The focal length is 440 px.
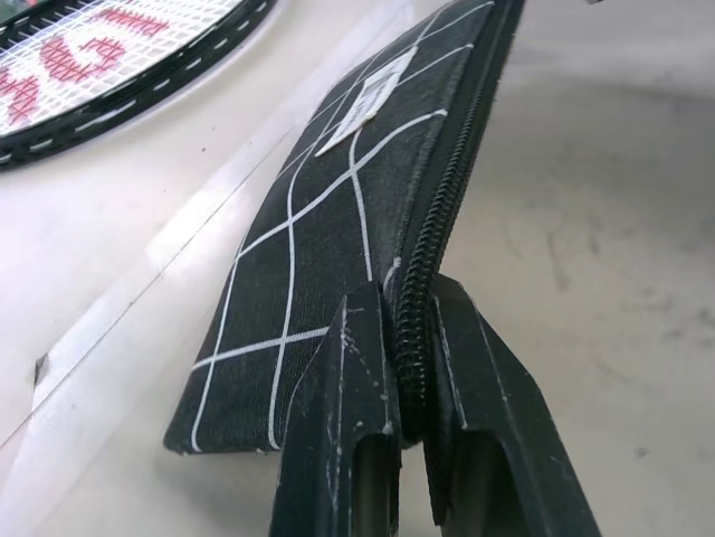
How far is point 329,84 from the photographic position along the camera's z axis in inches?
10.93

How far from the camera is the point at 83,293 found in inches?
8.06

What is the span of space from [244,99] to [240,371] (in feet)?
0.683

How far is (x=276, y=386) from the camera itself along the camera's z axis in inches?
4.90

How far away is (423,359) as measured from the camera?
7.1 centimetres

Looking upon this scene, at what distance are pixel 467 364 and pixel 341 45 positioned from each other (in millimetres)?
298

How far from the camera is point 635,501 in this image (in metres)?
0.114

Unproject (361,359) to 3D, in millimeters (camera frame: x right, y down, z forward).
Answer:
(1, 13, 66)

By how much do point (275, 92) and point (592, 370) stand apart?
0.243 metres

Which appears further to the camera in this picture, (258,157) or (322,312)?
(258,157)

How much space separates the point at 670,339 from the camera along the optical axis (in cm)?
13.8

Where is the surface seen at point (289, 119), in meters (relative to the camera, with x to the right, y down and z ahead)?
(-0.040, -0.089, 0.262)

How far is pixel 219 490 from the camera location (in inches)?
5.41

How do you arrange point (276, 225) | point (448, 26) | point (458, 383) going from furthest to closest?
1. point (276, 225)
2. point (448, 26)
3. point (458, 383)

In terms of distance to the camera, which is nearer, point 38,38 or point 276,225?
point 276,225

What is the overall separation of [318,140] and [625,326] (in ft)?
0.467

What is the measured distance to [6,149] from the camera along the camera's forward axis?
10.66 inches

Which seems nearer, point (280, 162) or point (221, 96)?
point (280, 162)

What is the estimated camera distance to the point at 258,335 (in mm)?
144

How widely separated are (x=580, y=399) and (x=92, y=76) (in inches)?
14.52

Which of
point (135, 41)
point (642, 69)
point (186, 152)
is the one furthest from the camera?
point (135, 41)

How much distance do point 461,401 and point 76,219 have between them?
0.251 metres

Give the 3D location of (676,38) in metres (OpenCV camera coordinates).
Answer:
(0.172, -0.125, 0.235)
